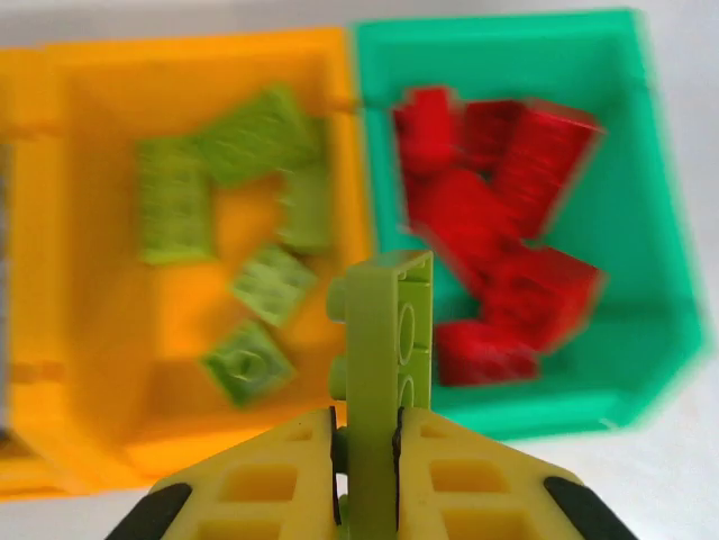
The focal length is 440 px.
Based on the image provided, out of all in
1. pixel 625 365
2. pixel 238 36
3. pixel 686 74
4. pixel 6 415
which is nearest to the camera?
pixel 6 415

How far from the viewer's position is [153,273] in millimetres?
228

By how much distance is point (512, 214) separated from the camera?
8.46 inches

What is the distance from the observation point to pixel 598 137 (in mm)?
194

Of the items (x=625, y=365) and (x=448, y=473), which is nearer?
(x=448, y=473)

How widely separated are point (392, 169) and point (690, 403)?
0.699ft

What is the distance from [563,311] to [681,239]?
5.1 cm

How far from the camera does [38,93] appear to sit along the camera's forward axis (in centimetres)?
16.3

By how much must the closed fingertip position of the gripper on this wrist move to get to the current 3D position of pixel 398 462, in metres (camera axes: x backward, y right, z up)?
(0.019, 0.005, 0.002)

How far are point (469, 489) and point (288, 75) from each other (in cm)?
16.9

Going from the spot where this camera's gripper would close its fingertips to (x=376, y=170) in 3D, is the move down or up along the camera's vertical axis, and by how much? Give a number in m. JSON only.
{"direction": "up", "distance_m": 0.072}

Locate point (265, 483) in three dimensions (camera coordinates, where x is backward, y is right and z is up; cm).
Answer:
(-7.2, -1.5, -3.5)

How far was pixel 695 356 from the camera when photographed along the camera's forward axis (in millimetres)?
165

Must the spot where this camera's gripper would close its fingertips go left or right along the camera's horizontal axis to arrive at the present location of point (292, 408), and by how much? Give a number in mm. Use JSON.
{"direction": "left", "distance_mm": 33}

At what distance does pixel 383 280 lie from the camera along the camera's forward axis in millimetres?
79

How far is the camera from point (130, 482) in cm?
18.8

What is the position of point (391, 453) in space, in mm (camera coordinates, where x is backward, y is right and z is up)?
(-82, 6, -34)

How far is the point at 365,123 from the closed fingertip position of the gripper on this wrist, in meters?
0.12

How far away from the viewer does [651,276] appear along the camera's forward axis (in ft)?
0.58

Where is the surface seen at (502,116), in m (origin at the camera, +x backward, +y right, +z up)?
(-0.224, 0.073, 0.078)

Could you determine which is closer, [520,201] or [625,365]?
[625,365]

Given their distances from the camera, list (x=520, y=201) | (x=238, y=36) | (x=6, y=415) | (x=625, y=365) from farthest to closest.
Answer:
(x=520, y=201)
(x=625, y=365)
(x=238, y=36)
(x=6, y=415)

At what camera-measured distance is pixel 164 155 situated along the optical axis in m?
0.22

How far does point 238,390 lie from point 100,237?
0.09 metres

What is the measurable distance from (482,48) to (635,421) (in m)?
0.18

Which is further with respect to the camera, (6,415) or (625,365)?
(625,365)

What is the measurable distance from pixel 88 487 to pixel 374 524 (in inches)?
6.32
